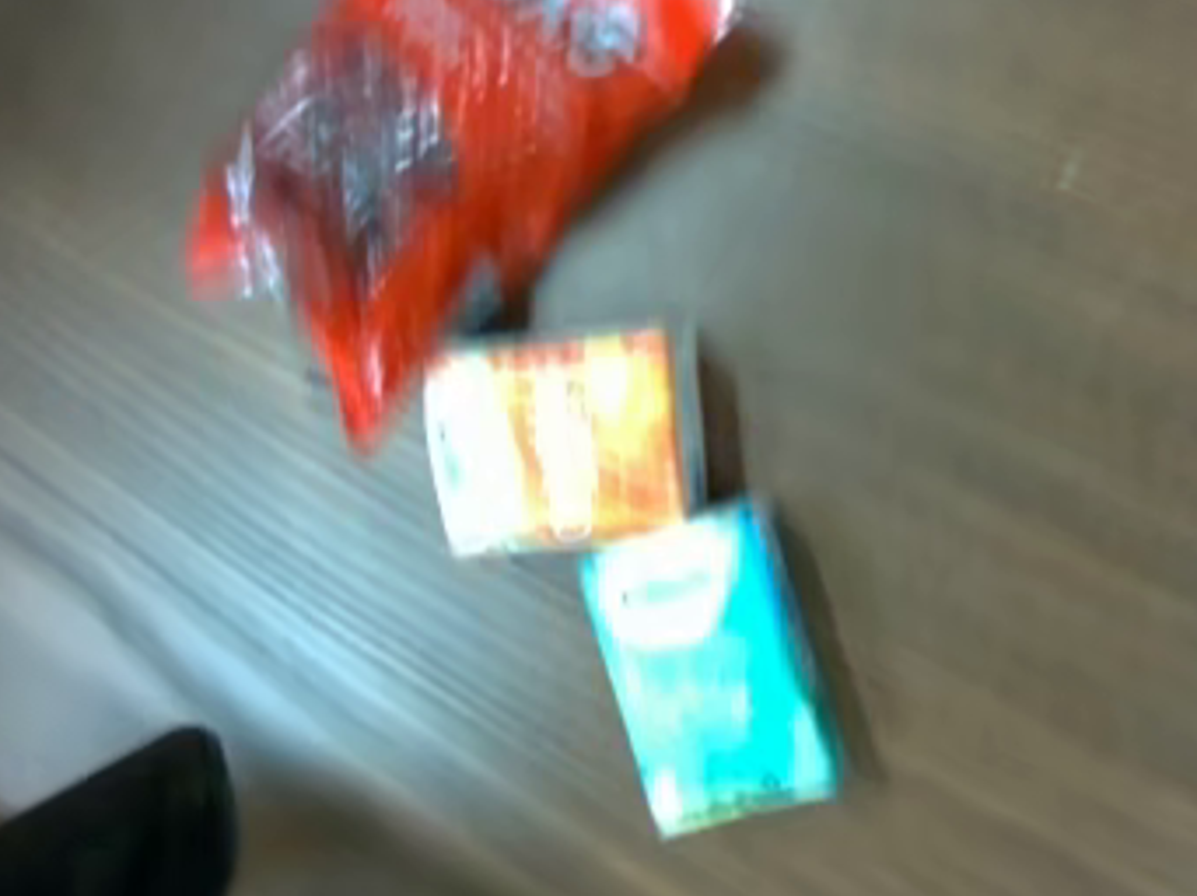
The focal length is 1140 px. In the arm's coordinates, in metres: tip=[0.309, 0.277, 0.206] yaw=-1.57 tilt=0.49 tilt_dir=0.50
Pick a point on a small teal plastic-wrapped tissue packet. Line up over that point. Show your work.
Small teal plastic-wrapped tissue packet: pixel (708, 663)
Where the gripper would land: (955, 497)
Error right in the picture ≈ -0.061 m
Error up in the picture ≈ -0.042 m
Picture right, in the arm's axes = (cos(yaw), sin(yaw)) = (cos(-1.57), sin(-1.57)) = (0.001, -1.000)
Picture up, in the arm's axes = (-sin(yaw), cos(yaw)) = (1.000, 0.001)
Move = error right × picture right + error up × picture up = -0.061 × (0.001, -1.000) + (-0.042) × (1.000, 0.001) = (-0.042, 0.061) m
Target = tip + move = (0.309, 0.277) + (-0.042, 0.061) = (0.267, 0.338) m
Distance to move = √((-0.042)² + 0.061²) = 0.074 m
Lined up before the move (within 0.02 m)? 0.074 ≥ 0.02, so no
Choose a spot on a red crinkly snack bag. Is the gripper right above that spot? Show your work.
Red crinkly snack bag: pixel (523, 22)
Where the gripper would land: (955, 497)
Error right in the picture ≈ -0.111 m
Error up in the picture ≈ 0.126 m
Picture right, in the arm's axes = (cos(yaw), sin(yaw)) = (cos(-1.57), sin(-1.57)) = (0.001, -1.000)
Picture up, in the arm's axes = (-sin(yaw), cos(yaw)) = (1.000, 0.001)
Move = error right × picture right + error up × picture up = -0.111 × (0.001, -1.000) + 0.126 × (1.000, 0.001) = (0.126, 0.111) m
Target = tip + move = (0.309, 0.277) + (0.126, 0.111) = (0.435, 0.388) m
Distance to move = √(0.126² + 0.111²) = 0.168 m
Lined up (within 0.02 m)? 0.168 ≥ 0.02, so no
